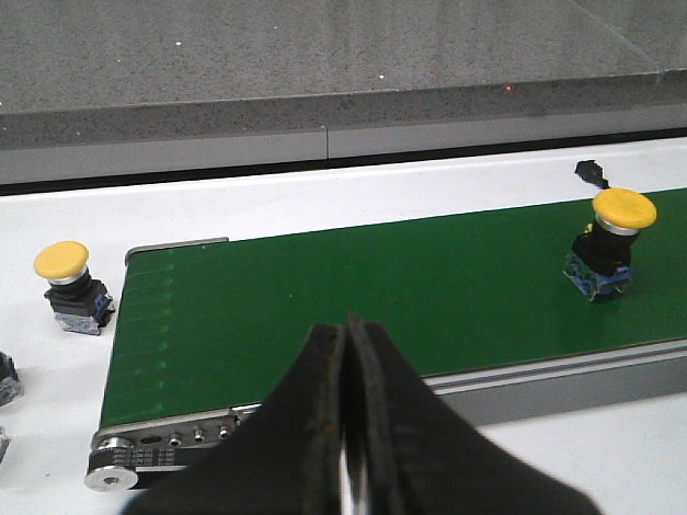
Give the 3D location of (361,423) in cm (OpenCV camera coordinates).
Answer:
(0.3, 3.0, 9.9)

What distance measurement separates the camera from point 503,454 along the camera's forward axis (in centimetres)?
7.0

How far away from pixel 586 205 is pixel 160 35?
529 millimetres

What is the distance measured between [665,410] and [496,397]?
0.137m

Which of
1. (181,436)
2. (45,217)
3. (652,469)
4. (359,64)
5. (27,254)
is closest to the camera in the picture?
(181,436)

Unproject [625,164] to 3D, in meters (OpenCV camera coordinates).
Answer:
(0.327, -0.108, 0.625)

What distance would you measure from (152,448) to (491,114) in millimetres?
480

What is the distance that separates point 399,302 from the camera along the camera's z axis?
15.15 inches

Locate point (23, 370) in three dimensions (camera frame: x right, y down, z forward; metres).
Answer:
(-0.249, 0.088, 0.425)

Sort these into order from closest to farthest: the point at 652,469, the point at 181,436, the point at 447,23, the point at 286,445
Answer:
the point at 286,445 → the point at 181,436 → the point at 652,469 → the point at 447,23

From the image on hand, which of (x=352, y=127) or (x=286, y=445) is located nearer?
(x=286, y=445)

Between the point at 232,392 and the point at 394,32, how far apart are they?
0.514 m

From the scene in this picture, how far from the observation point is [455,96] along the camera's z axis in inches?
22.55

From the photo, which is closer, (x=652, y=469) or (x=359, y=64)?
(x=652, y=469)

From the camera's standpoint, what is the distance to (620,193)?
14.28 inches

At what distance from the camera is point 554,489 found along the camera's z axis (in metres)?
0.062

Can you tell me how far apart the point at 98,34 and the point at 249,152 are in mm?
261

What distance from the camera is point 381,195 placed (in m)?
0.586

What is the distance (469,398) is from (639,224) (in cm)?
15.6

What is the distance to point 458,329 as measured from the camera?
368 millimetres

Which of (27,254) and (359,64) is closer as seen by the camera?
(27,254)

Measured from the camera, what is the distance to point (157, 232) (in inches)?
21.37

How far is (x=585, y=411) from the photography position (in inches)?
15.75
